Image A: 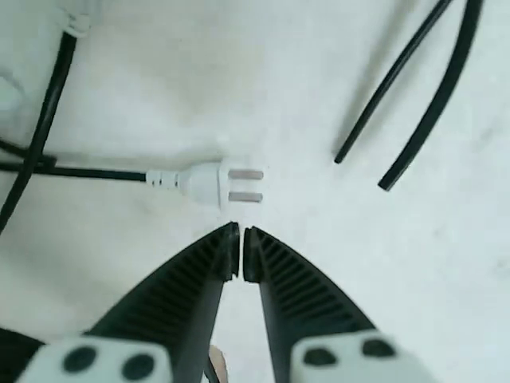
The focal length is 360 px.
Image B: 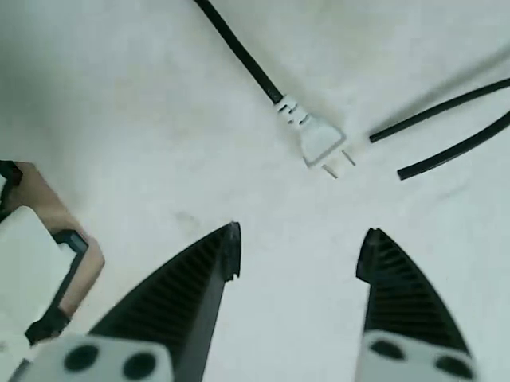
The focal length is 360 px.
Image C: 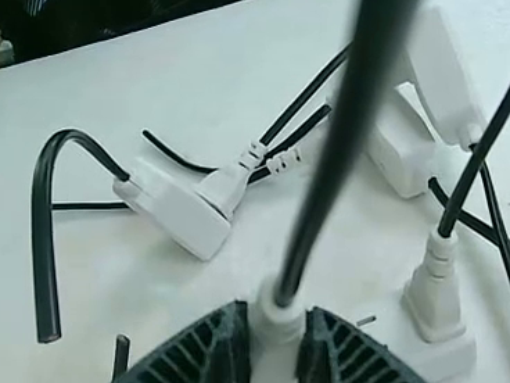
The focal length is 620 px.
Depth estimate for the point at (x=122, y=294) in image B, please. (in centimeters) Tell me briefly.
Roughly 23.0cm from the viewpoint.
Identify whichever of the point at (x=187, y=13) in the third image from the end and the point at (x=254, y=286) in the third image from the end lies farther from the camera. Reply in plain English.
The point at (x=254, y=286) in the third image from the end.
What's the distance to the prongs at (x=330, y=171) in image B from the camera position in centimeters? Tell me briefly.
Approximately 19.5cm.
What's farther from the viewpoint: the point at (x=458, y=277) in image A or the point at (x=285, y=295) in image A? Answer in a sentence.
The point at (x=458, y=277) in image A is further.
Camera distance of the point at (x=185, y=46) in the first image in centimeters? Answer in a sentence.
It's about 13.9cm away.
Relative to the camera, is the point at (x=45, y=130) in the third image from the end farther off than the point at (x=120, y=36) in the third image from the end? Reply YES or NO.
YES
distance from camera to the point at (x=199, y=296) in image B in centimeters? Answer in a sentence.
The point at (x=199, y=296) in image B sits about 9.6cm away.
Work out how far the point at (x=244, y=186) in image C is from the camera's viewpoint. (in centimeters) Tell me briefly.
About 29.3cm from the camera.
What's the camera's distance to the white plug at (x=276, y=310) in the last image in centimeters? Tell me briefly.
Approximately 12.5cm.
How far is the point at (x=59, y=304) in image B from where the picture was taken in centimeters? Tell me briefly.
Approximately 22.7cm.
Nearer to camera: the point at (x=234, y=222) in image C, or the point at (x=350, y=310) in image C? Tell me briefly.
The point at (x=350, y=310) in image C.
